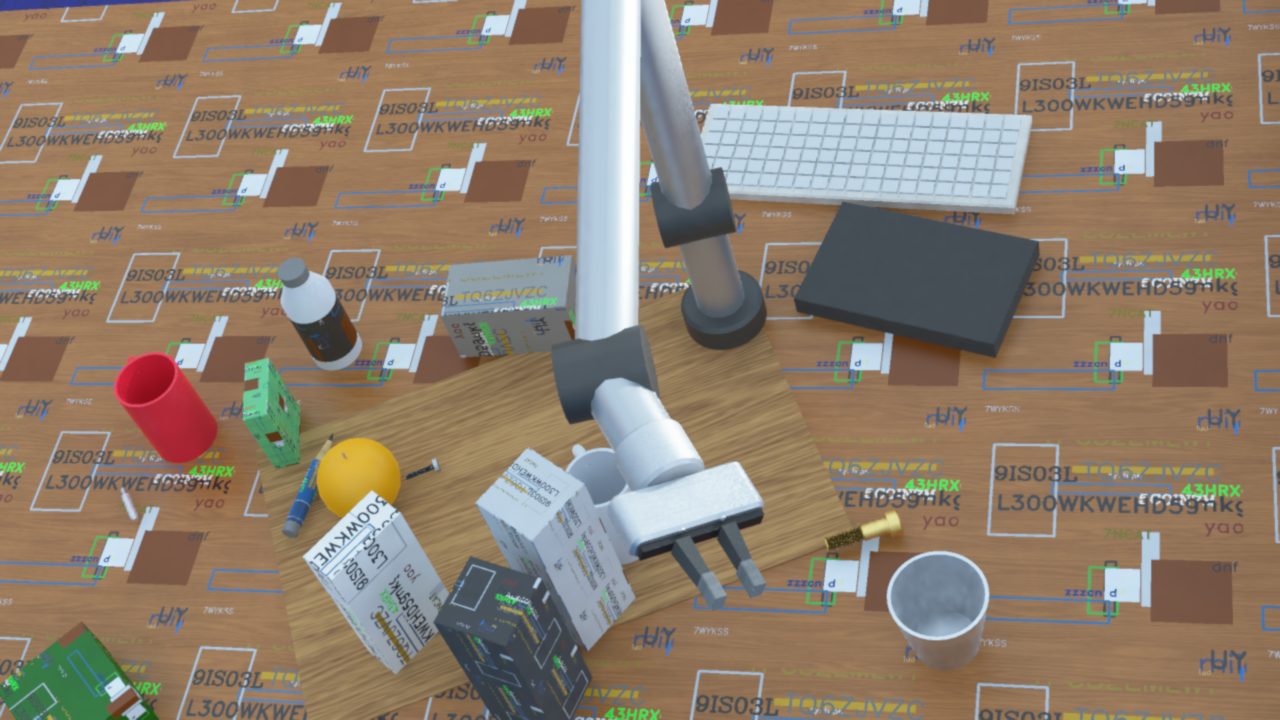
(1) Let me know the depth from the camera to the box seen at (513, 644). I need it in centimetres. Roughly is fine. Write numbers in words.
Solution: one hundred fifty-six centimetres
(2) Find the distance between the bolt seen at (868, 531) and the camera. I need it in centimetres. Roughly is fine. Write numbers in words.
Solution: one hundred seventy-three centimetres
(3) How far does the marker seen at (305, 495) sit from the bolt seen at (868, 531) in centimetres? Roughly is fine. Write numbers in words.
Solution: fifty-eight centimetres
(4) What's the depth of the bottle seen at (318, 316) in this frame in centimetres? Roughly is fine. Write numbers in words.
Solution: one hundred ninety-five centimetres
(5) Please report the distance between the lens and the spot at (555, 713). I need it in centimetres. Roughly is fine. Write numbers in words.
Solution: one hundred sixty-seven centimetres
